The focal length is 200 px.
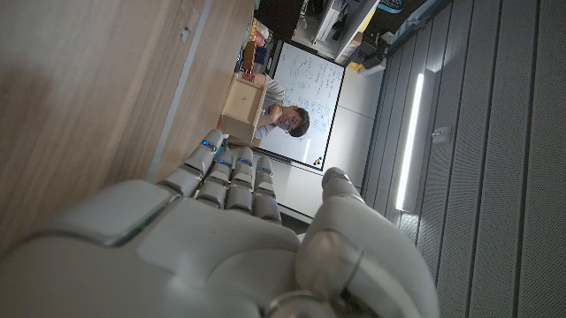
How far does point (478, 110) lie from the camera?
1.38m

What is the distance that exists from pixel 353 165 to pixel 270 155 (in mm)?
1079

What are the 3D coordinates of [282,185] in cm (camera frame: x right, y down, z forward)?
(3.9, 22.7, 224.9)

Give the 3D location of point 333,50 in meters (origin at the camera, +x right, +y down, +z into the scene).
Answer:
(0.626, -1.198, 2.246)

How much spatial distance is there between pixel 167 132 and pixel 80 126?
0.12m

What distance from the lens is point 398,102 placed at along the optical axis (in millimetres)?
2192

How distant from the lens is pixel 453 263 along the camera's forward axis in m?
1.27

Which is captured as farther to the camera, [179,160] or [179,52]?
[179,160]

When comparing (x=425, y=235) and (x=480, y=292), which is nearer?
(x=480, y=292)

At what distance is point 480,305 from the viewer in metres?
1.09

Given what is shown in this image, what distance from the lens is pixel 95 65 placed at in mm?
128

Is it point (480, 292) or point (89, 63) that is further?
point (480, 292)

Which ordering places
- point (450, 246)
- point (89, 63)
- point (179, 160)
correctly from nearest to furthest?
point (89, 63)
point (179, 160)
point (450, 246)

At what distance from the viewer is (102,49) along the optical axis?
0.13 metres

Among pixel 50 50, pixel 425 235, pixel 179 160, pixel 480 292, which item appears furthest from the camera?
pixel 425 235

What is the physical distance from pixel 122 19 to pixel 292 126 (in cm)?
129.5

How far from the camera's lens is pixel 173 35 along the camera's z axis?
20.5cm

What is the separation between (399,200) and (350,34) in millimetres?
1554

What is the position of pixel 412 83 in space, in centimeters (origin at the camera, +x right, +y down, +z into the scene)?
(140.5, -78.3, 206.5)

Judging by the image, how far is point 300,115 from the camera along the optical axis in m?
1.40

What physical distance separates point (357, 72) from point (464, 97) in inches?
49.84

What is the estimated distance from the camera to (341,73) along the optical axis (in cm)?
220.7

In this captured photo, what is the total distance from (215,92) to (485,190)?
5.418ft
